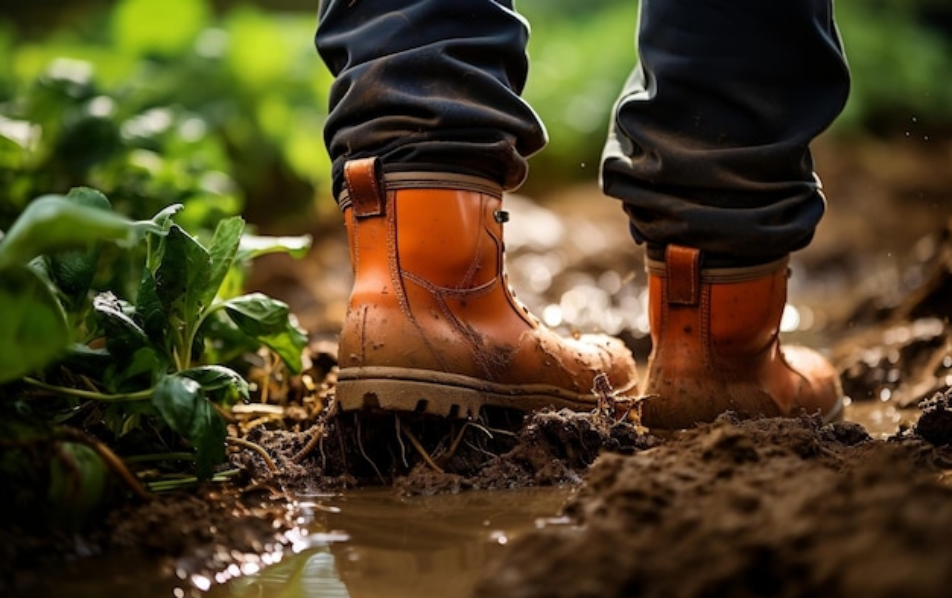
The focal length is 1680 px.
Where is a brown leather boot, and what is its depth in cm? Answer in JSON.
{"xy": [449, 308], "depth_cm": 141.2}
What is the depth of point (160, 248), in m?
1.328
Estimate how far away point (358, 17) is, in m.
1.438
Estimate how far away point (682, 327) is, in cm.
153.9
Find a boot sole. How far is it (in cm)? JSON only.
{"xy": [446, 394], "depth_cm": 136.8}
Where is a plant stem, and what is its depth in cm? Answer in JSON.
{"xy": [90, 393], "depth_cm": 127.2}
